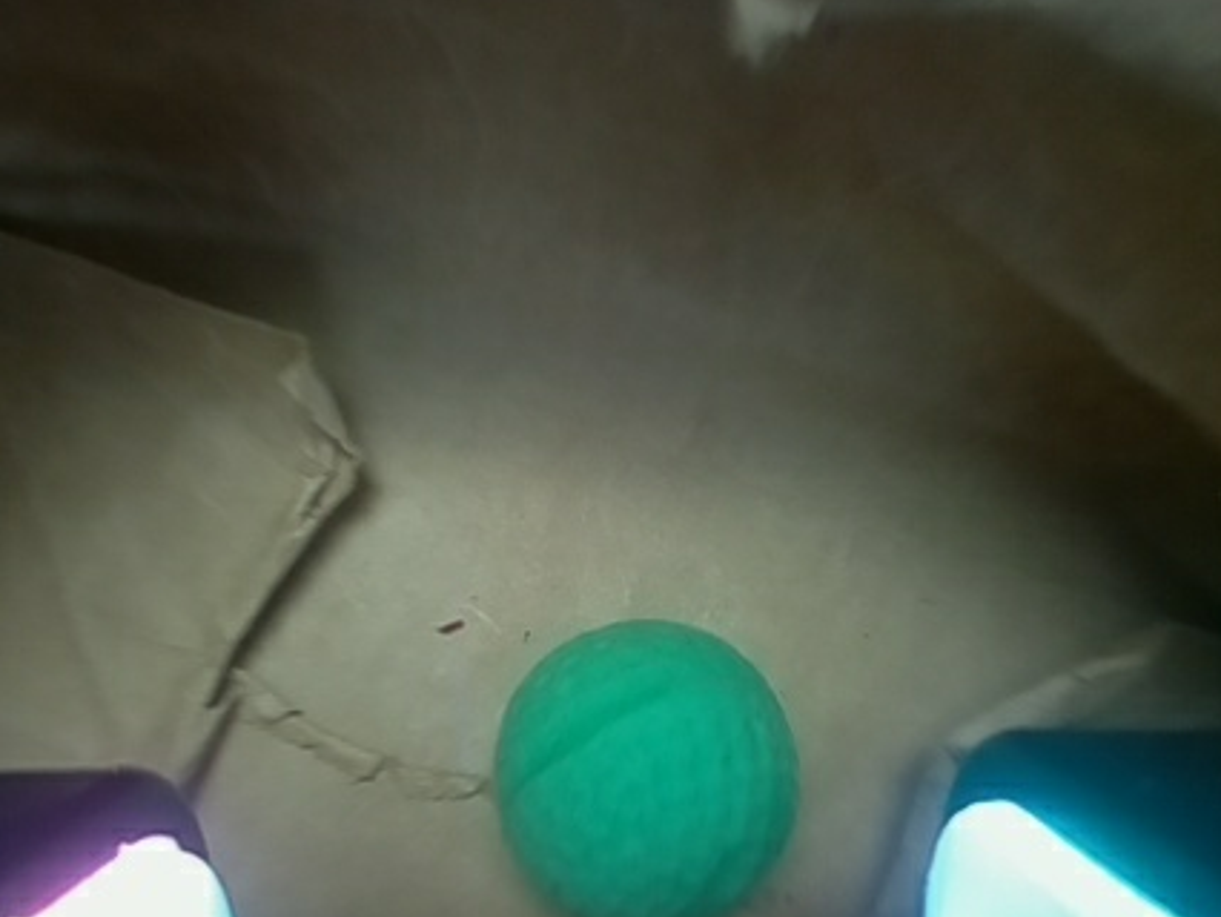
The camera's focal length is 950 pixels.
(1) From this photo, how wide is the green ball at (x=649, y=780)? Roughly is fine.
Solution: about 4 cm
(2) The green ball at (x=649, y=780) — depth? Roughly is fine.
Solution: about 13 cm
